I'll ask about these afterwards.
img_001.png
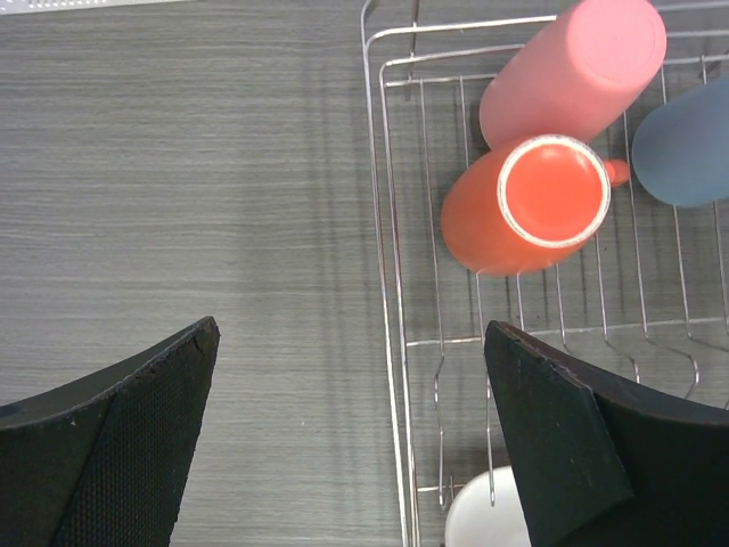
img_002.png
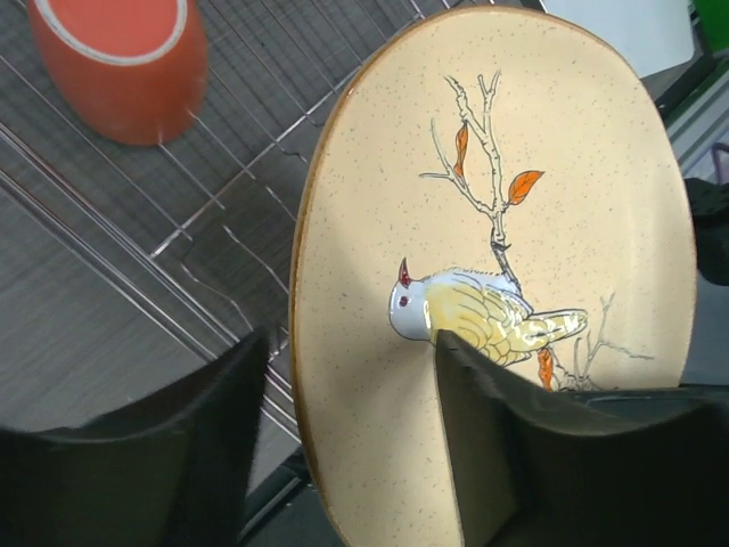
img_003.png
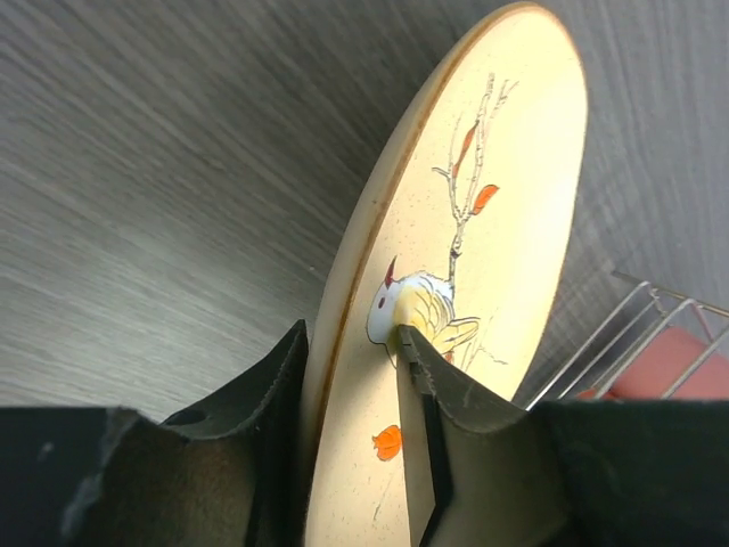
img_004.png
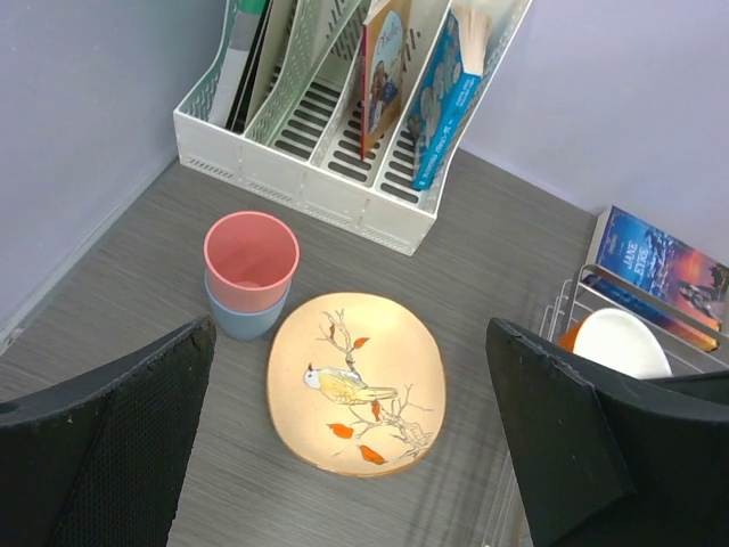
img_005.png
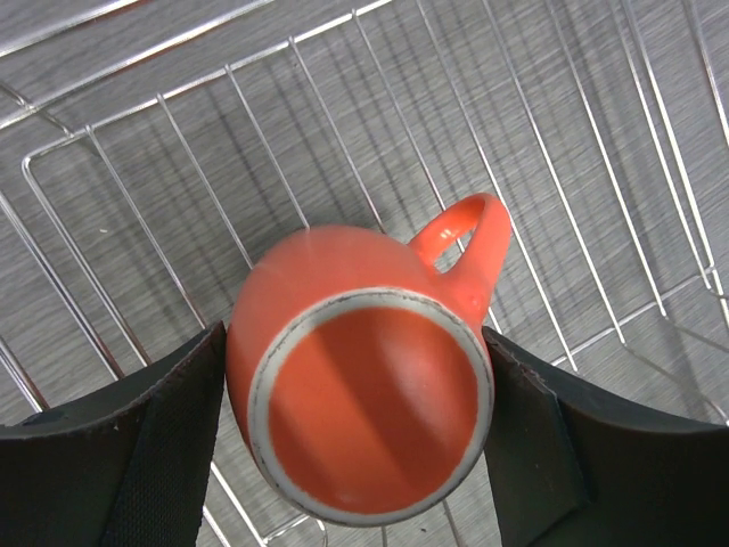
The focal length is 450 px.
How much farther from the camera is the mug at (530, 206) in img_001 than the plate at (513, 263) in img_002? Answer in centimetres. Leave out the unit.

5.0

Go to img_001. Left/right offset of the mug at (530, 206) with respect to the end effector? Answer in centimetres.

8.6 to the right

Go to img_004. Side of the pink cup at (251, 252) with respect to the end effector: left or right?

left

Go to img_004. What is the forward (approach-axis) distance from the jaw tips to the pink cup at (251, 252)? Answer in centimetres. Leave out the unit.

21.2

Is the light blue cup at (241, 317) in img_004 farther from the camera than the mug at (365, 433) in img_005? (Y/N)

Y.

